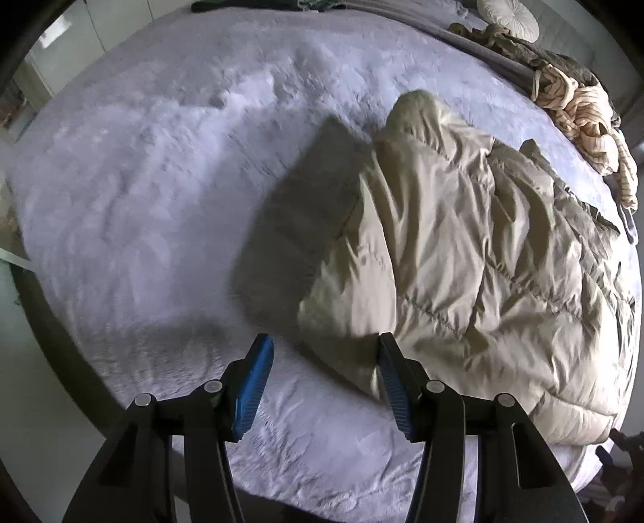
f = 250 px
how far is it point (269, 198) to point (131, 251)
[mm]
125 millimetres

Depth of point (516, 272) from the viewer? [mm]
142 millimetres

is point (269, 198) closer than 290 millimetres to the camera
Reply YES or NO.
YES

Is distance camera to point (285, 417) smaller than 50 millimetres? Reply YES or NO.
NO

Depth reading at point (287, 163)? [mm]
209 millimetres

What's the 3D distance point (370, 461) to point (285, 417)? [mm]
66 millimetres

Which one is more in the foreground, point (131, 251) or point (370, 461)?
point (370, 461)

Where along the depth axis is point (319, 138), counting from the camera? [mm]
223 millimetres

